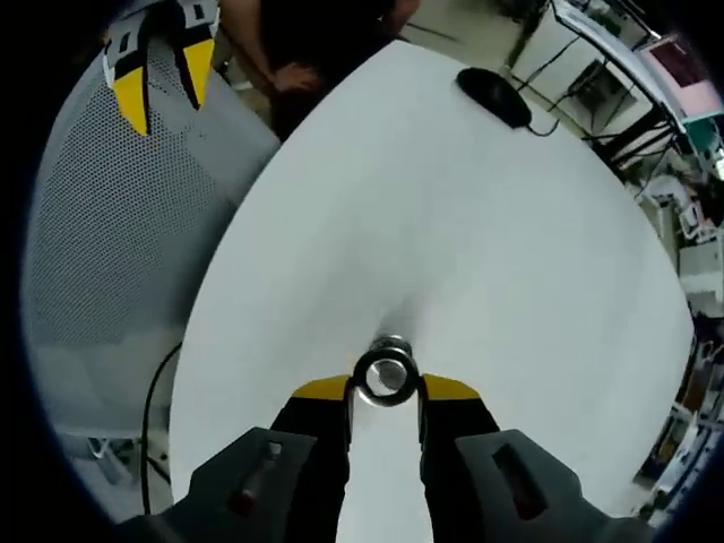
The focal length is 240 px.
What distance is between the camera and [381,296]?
20.7cm

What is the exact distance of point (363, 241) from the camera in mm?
212

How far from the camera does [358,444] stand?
191mm

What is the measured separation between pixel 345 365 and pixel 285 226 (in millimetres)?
139

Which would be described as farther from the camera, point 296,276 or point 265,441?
point 296,276

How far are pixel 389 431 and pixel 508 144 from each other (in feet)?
1.116

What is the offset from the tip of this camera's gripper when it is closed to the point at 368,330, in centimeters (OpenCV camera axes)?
(-2.0, -0.3, 7.5)

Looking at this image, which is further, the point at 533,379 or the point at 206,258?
the point at 206,258

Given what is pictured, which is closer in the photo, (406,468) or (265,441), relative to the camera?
(265,441)

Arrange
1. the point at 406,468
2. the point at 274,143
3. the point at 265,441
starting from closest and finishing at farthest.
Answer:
the point at 265,441, the point at 406,468, the point at 274,143

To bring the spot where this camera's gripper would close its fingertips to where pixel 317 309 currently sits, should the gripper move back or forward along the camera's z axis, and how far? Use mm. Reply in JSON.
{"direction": "forward", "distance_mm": 77}

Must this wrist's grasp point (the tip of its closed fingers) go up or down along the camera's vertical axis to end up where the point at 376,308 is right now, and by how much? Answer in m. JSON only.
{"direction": "up", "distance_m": 0.023}

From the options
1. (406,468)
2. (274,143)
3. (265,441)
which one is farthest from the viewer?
(274,143)

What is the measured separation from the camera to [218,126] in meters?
0.161

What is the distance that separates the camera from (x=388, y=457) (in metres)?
0.190

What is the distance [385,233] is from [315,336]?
0.111 meters

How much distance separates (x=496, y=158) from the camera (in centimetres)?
22.4

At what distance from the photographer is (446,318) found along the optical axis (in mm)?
206

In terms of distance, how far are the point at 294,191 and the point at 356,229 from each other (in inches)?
2.93

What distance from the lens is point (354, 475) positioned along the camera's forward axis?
186 millimetres

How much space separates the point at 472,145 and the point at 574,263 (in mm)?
182

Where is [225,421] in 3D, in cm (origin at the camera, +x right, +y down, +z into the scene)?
(-17.3, 17.1, 18.9)

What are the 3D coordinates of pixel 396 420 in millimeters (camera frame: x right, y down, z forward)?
(17, 142, 195)

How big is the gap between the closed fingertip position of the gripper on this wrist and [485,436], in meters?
0.077

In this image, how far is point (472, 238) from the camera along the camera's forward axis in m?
0.214

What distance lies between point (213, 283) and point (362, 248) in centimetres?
16.0

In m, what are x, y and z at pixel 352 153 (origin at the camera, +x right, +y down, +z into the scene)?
(-0.026, -0.118, 0.221)
